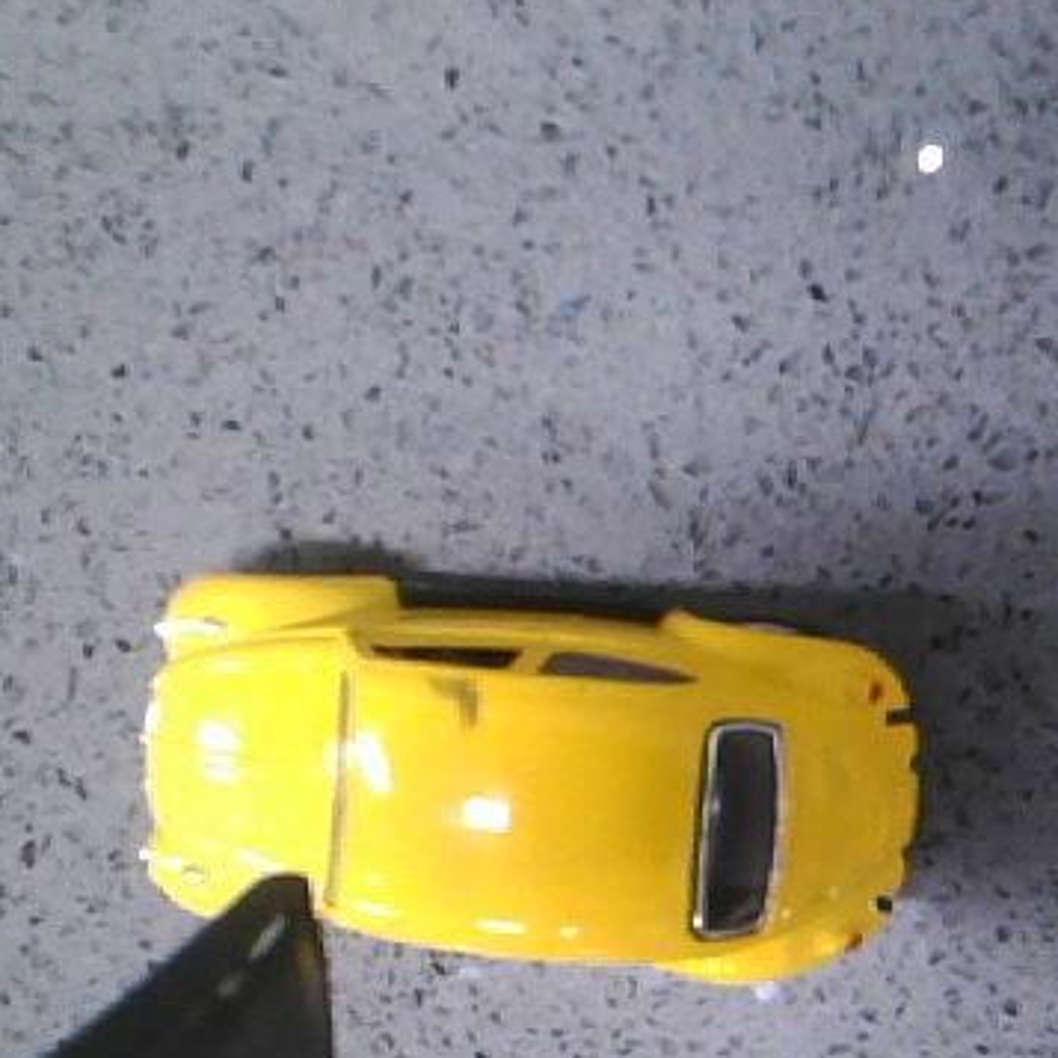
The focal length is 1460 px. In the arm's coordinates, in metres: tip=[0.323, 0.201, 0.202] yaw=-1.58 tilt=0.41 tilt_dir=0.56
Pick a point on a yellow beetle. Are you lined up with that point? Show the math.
Yellow beetle: pixel (680, 792)
Spot straight below the gripper: (847, 815)
Error right in the picture ≈ -0.018 m
Error up in the picture ≈ 0.004 m
Picture right, in the arm's axes = (cos(yaw), sin(yaw)) = (cos(-1.58), sin(-1.58)) = (-0.009, -1.000)
Picture up, in the arm's axes = (-sin(yaw), cos(yaw)) = (1.000, -0.009)
Move = error right * picture right + error up * picture up = -0.018 * (-0.009, -1.000) + 0.004 * (1.000, -0.009) = (0.004, 0.018) m
Target = tip + move = (0.323, 0.201) + (0.004, 0.018) = (0.327, 0.219) m
Distance to move = sqrt(0.004^2 + 0.018^2) = 0.018 m
Lined up (within 0.02 m)? 0.018 < 0.02, so yes
